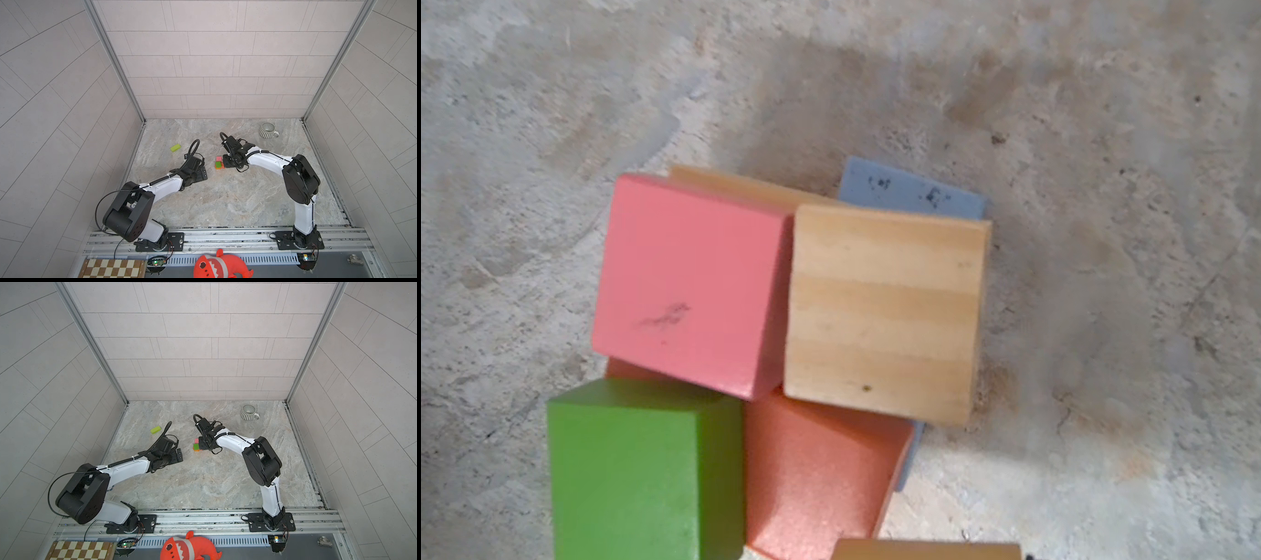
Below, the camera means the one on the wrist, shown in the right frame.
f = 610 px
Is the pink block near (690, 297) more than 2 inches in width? no
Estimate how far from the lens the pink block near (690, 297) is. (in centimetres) The camera is 10.0 centimetres from the pink block near (690, 297).
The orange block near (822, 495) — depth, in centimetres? Its depth is about 11.3 centimetres.
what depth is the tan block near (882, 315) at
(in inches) 3.7 inches, roughly.
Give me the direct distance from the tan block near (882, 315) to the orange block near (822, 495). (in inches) Best guess: 1.5 inches.
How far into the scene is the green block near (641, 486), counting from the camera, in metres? 0.104 metres, roughly.
